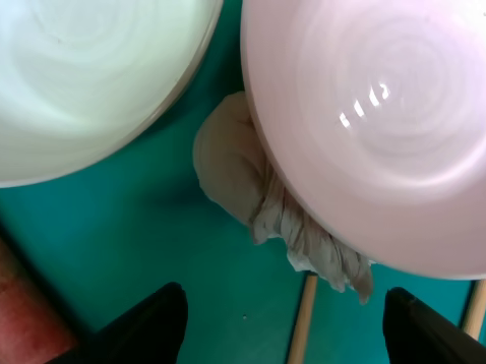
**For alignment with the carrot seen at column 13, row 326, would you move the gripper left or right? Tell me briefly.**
Left, I think.

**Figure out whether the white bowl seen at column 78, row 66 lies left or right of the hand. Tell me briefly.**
That's left.

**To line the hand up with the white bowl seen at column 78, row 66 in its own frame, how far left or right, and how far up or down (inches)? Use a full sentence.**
It's 2.9 inches left and 2.3 inches up in the gripper's frame.

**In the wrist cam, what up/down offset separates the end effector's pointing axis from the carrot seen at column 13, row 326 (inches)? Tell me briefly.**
Jog 0.8 inches down.

